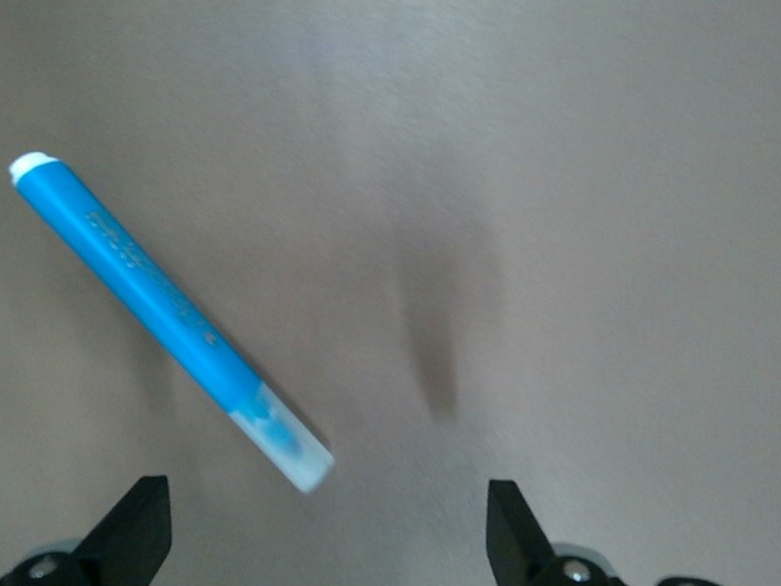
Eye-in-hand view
### Please say distance from gripper finger tip until the blue marker.
1: 7.6 centimeters 2: 13.7 centimeters
1

